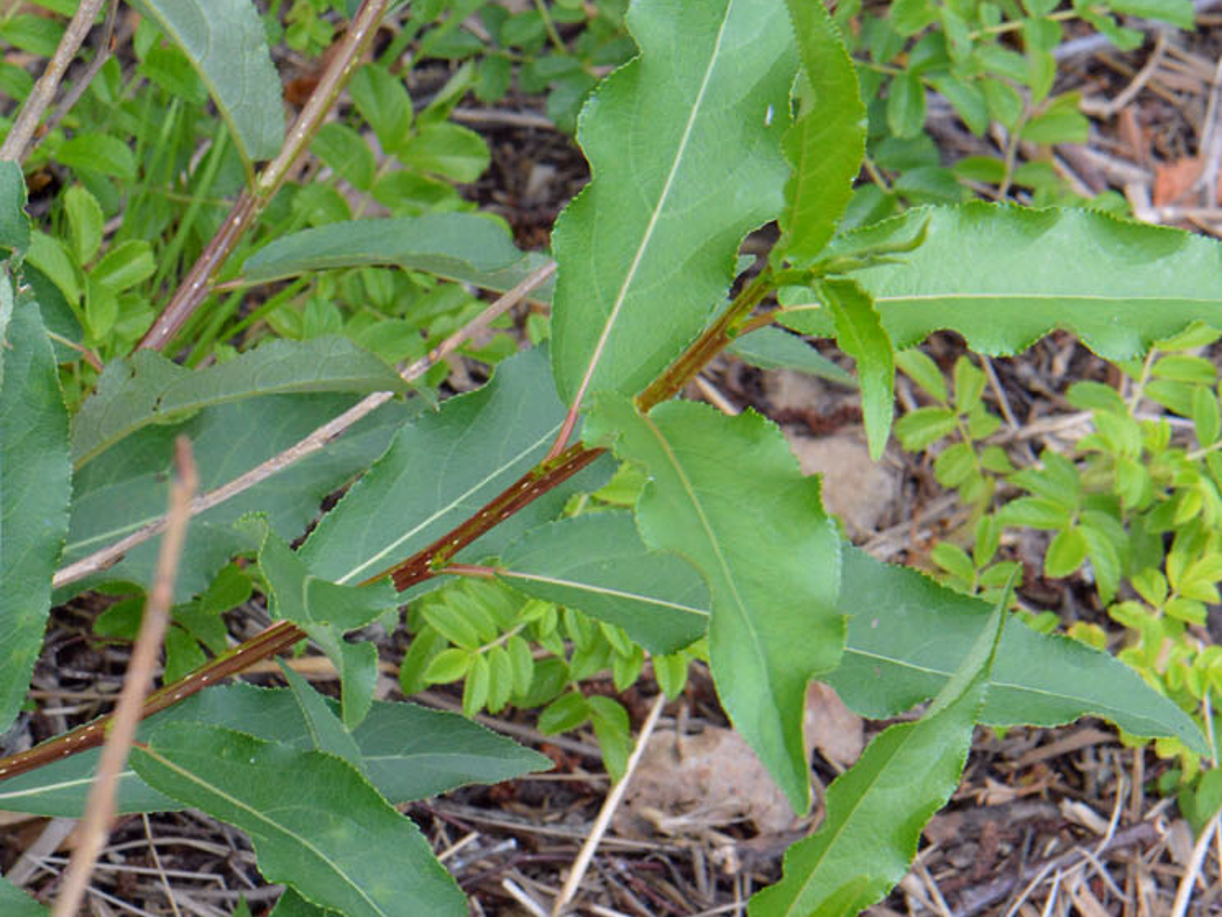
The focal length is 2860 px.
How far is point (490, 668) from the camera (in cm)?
51.0
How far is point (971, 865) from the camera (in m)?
0.56
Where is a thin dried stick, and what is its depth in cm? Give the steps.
Location: (311, 437)
Endpoints: (53, 590), (551, 271)
Apparent span = √((551 − 53)² + (590 − 271)²) = 591 px
Physical span ≈ 9.6 cm
Distance = focal length × physical span ÷ apparent span = 2860 × 9.6 ÷ 591 = 46.5 cm
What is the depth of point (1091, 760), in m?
0.58
